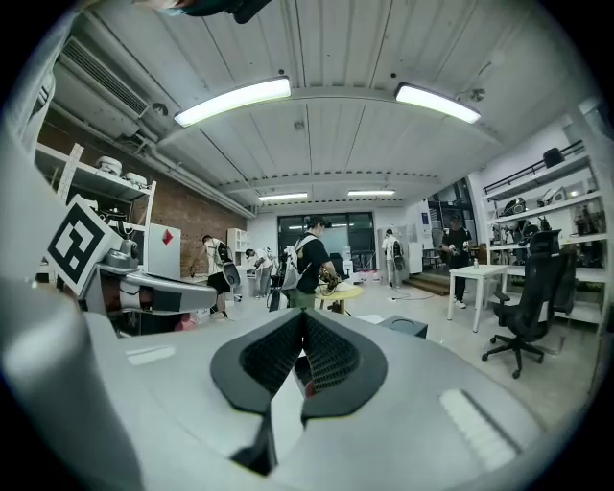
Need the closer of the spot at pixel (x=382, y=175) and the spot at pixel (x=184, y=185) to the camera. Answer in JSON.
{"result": "spot at pixel (x=184, y=185)"}
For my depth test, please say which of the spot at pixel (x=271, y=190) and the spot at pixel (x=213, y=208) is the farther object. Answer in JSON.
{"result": "spot at pixel (x=271, y=190)"}
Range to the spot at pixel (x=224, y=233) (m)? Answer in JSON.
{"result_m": 3.76}
